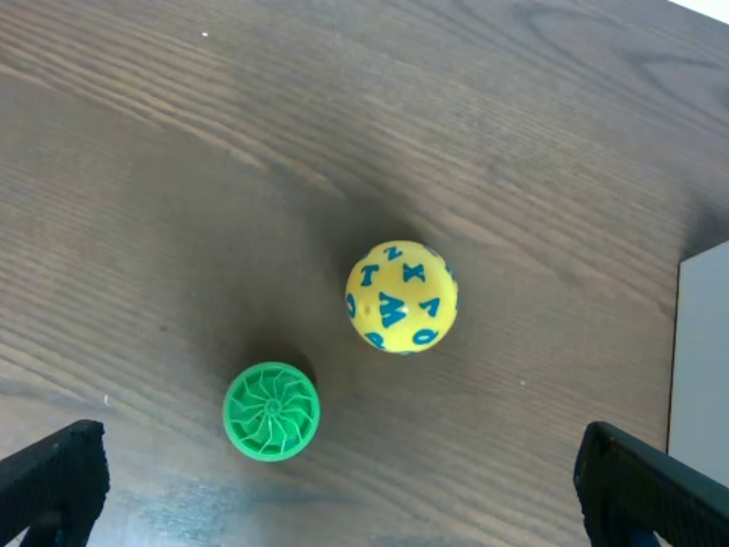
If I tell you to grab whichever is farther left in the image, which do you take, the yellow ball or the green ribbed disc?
The green ribbed disc.
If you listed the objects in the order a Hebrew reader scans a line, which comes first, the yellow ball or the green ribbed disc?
The yellow ball.
